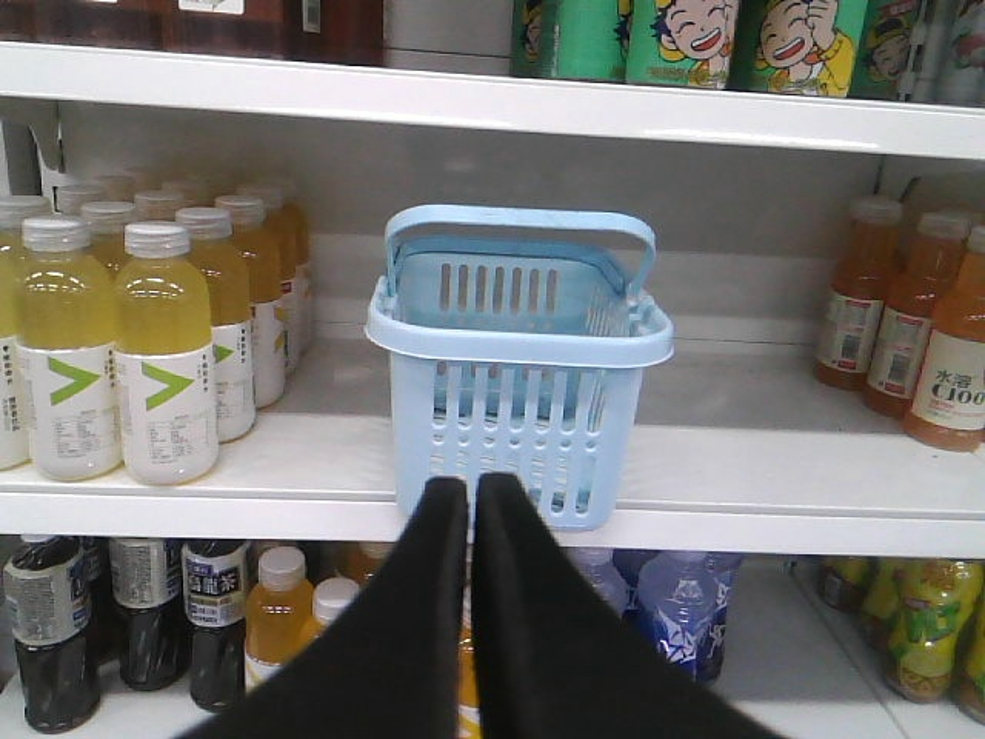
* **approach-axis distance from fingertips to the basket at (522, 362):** 31.6 cm.
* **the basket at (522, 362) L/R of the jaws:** Right.
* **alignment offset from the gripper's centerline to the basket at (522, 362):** 3.5 cm to the right, 10.8 cm down.
